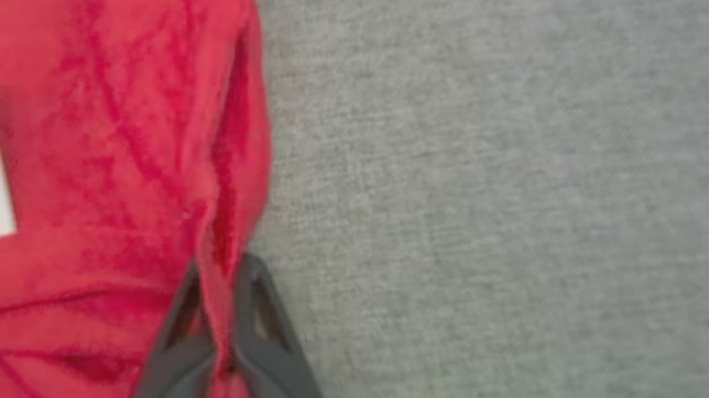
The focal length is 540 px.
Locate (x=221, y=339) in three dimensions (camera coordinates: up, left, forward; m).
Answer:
(-0.021, 0.019, 0.076)

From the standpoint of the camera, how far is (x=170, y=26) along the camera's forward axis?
104 mm

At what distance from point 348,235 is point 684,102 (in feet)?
0.228

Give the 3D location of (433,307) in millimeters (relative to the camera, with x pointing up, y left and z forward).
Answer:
(-19, -13, 97)

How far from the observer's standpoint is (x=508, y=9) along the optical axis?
0.397 ft

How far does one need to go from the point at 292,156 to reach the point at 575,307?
0.056 m

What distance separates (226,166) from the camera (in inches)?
3.79

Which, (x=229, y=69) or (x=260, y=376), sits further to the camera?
(x=229, y=69)

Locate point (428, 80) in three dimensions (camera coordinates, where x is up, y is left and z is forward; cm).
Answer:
(2.3, -1.4, 11.3)

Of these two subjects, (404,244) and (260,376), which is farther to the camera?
(404,244)

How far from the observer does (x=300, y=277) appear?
96 millimetres

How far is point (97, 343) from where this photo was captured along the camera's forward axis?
0.273 feet

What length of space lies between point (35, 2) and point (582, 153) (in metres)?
0.110

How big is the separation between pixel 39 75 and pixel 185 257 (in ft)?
0.158

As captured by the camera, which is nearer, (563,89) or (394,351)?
(394,351)

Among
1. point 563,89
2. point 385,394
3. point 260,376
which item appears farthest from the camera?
point 563,89

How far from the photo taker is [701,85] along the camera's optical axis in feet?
0.391

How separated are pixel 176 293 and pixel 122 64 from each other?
0.048 m

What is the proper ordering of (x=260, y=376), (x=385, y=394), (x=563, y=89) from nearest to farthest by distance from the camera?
1. (x=260, y=376)
2. (x=385, y=394)
3. (x=563, y=89)

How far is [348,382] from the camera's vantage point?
9.1 centimetres

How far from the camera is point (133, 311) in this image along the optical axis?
0.087 m

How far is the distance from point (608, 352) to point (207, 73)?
0.085m

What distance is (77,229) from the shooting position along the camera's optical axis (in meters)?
0.088
